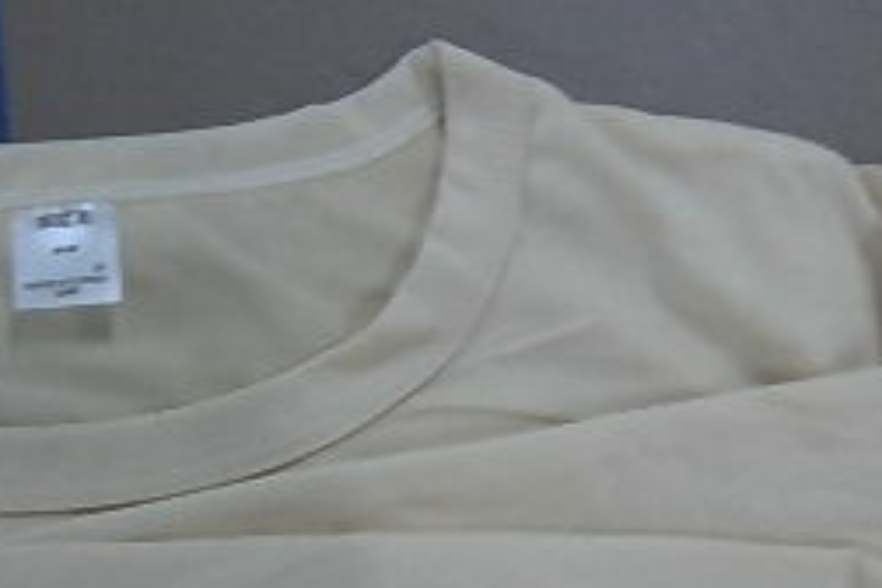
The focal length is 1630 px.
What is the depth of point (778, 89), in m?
0.379
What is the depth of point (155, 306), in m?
0.339
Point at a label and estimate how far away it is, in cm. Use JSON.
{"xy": [64, 243], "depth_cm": 33.6}
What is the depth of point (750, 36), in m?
0.382
